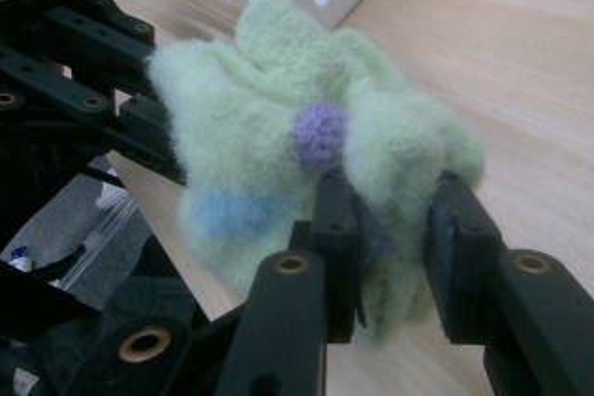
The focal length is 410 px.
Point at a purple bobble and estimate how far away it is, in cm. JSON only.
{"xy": [320, 122], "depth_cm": 8.9}
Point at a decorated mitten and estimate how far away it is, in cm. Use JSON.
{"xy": [292, 102], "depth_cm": 9.5}
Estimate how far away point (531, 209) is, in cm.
13.5
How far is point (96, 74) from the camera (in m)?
0.169
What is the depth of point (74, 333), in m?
0.347
